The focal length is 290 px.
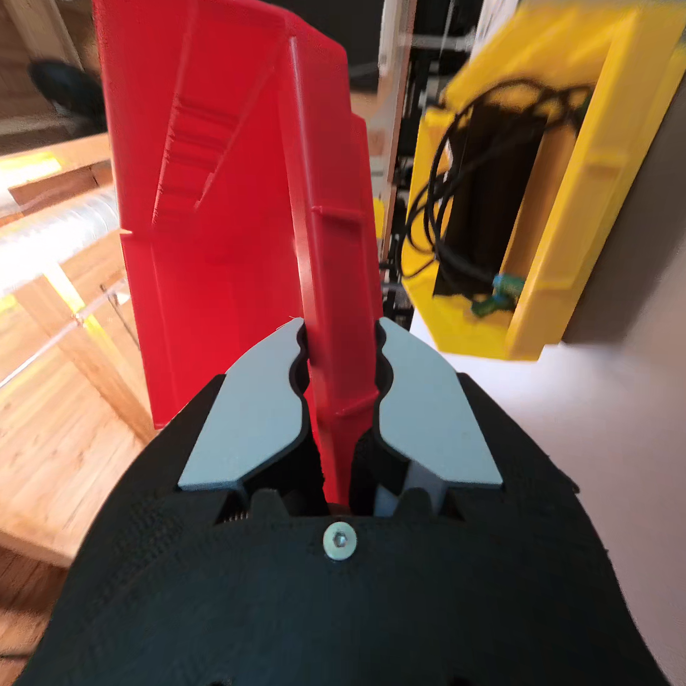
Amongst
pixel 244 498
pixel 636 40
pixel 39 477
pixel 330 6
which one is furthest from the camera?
pixel 39 477

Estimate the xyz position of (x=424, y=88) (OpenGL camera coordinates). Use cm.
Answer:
(41.2, 128.1, -144.6)

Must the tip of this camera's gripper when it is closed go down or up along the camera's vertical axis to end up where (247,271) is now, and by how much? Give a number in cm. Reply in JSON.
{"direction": "up", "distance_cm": 6.8}

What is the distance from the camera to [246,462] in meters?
0.066

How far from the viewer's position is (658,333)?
16.9cm

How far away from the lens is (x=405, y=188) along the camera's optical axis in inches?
76.33

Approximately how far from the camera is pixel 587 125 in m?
0.166

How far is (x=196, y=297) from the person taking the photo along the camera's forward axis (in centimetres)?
32.5

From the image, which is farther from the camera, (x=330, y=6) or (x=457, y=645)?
(x=330, y=6)

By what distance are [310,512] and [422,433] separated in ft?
0.156

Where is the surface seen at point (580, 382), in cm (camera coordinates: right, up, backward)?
(18.4, -3.0, -22.2)

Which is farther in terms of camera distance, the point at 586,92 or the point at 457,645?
the point at 586,92

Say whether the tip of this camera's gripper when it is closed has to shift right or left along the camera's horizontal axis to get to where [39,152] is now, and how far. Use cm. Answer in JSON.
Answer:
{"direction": "left", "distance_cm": 169.2}

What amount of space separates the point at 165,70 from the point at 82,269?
11.644 ft

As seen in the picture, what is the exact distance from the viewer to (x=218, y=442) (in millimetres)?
71

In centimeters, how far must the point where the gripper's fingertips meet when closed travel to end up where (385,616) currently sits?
11.4

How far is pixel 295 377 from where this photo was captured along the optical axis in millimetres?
93

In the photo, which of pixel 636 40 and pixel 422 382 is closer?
pixel 422 382

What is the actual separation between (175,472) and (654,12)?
0.278 metres

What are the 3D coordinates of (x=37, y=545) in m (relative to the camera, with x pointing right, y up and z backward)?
(-2.237, -1.486, -2.109)

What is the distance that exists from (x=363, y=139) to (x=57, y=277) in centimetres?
289.8

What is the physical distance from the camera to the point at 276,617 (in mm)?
41

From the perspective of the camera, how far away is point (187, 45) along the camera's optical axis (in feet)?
0.336

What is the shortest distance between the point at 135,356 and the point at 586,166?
4.184 meters

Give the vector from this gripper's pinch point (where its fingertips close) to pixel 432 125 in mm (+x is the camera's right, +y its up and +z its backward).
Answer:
(118, 276, -234)

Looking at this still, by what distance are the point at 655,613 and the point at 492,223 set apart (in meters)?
0.318

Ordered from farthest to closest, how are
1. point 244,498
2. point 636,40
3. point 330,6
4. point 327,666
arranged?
point 330,6 > point 636,40 > point 244,498 > point 327,666
